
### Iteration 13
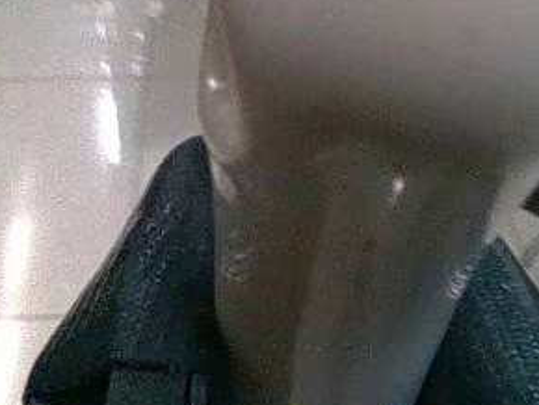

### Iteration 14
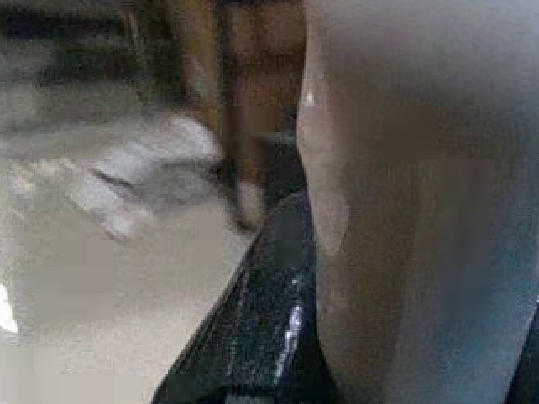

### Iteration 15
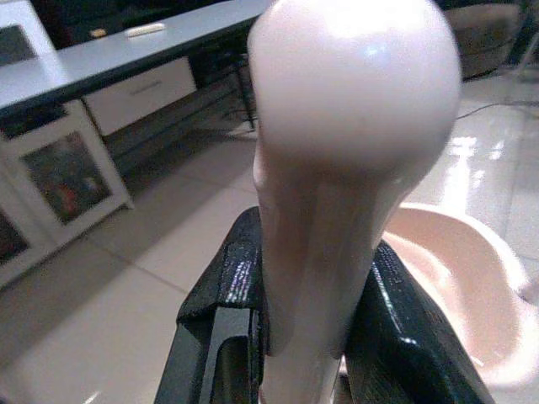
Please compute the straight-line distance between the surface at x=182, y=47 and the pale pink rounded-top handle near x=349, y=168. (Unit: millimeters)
It's about 818 millimeters.
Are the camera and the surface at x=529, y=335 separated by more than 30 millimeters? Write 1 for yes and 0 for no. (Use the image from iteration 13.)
1
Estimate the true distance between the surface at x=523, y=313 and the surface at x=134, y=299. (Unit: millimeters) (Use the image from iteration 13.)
I get 33 millimeters.
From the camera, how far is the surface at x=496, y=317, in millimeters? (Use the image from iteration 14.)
Roughly 55 millimeters from the viewpoint.
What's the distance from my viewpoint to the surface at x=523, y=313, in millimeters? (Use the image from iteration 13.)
Maybe 67 millimeters.
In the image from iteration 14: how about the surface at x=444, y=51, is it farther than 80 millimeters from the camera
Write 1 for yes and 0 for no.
0
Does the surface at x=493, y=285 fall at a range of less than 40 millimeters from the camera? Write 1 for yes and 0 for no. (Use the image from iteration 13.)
0
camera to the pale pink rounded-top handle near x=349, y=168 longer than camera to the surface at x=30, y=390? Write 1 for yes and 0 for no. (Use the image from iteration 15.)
0
